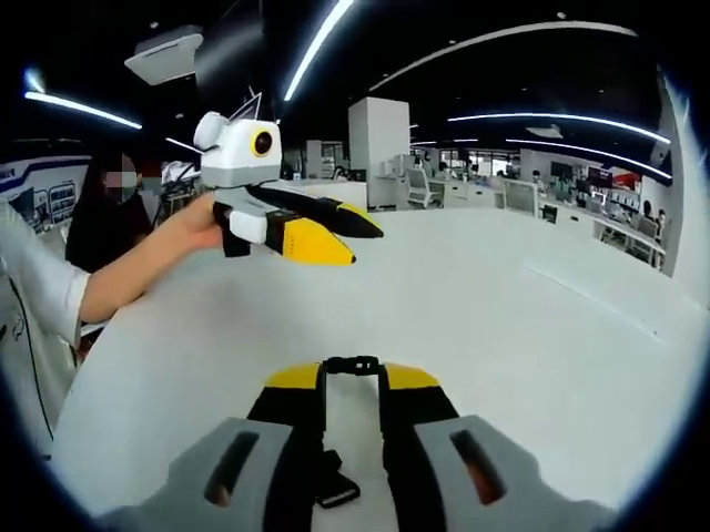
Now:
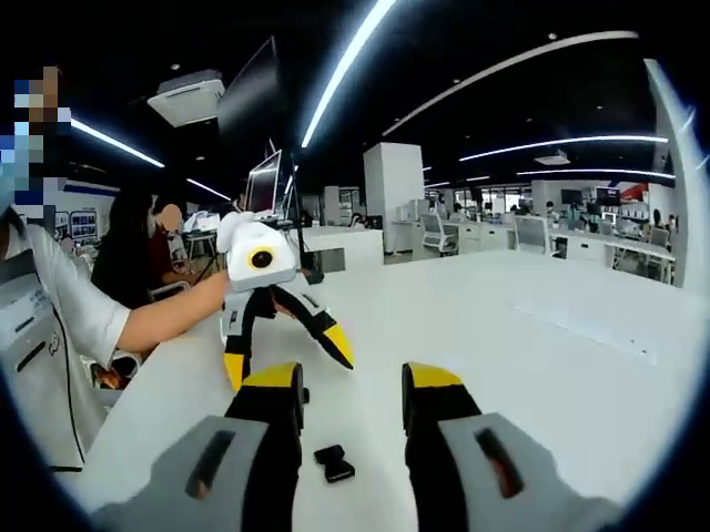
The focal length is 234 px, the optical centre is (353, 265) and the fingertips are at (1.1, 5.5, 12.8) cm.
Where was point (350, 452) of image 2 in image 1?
[347, 460]
